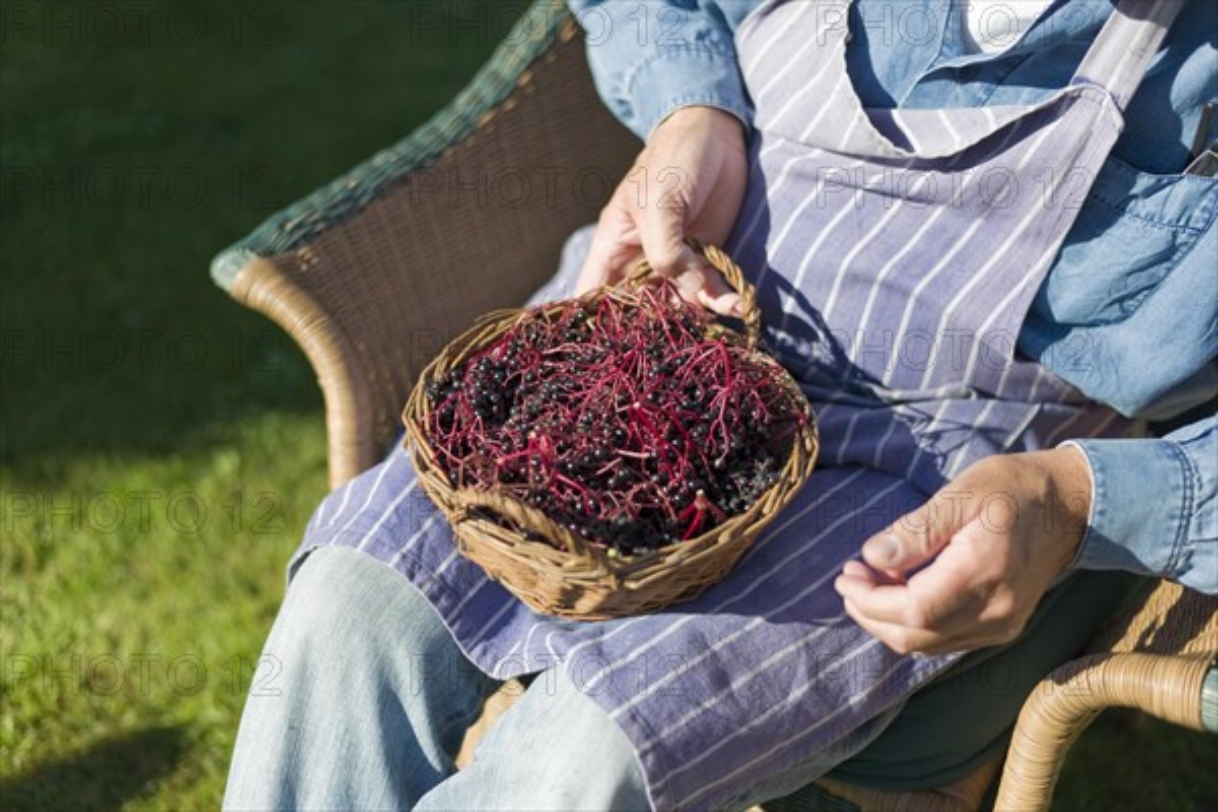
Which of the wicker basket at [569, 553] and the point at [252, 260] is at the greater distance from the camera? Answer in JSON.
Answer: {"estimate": "point at [252, 260]"}
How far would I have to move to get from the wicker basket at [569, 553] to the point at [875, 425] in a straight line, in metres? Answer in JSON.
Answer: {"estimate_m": 0.34}
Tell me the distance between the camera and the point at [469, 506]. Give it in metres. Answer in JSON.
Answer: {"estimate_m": 1.44}
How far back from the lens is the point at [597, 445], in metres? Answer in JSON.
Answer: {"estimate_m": 1.47}
